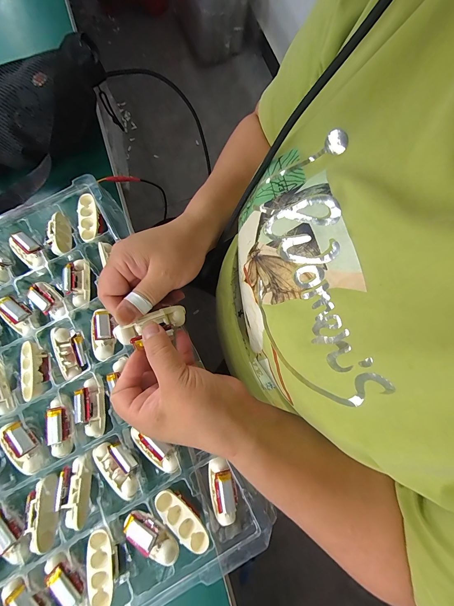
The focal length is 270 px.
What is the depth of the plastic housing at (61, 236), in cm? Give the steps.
Opposite edges: (59, 211), (60, 255)
Physical span ≈ 5.7 cm
Apparent span = √((60 - 59)² + (255 - 211)²) = 44 px
Depth = focal length · physical span / apparent span = 270 · 5.7 / 44 = 35.0 cm
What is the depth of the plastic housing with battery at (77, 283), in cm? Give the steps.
Opposite edges: (77, 259), (77, 307)
Physical span ≈ 5.9 cm
Apparent span = 307 - 259 = 48 px
Depth = focal length · physical span / apparent span = 270 · 5.9 / 48 = 33.2 cm
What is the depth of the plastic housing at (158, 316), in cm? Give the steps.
Opposite edges: (114, 336), (186, 312)
Physical span ≈ 6.9 cm
Apparent span = √((186 - 114)² + (336 - 312)²) = 76 px
Depth = focal length · physical span / apparent span = 270 · 6.9 / 76 = 24.5 cm
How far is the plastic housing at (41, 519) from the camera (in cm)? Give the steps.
Opposite edges: (43, 477), (41, 555)
Physical span ≈ 7.9 cm
Apparent span = √((43 - 41)² + (555 - 477)²) = 78 px
Depth = focal length · physical span / apparent span = 270 · 7.9 / 78 = 27.3 cm
